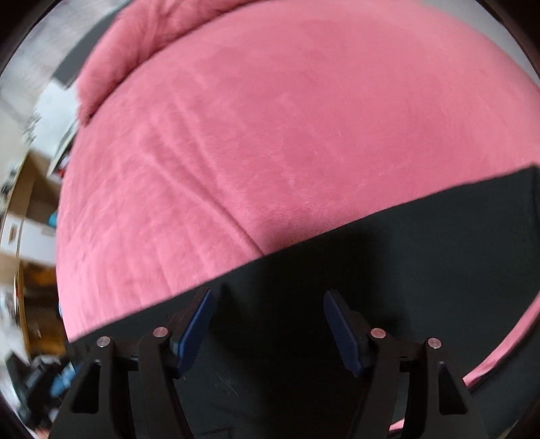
The spot at pixel <262, 76> lies at roughly eighteen centimetres from the camera.
Of the spot at pixel <160, 106> and the spot at pixel <428, 345>, the one sitting further away is the spot at pixel <160, 106>.
In camera coordinates, the spot at pixel <212, 88> has a depth of twenty centimetres.
The depth at the spot at pixel <189, 62> is twenty-four centimetres.
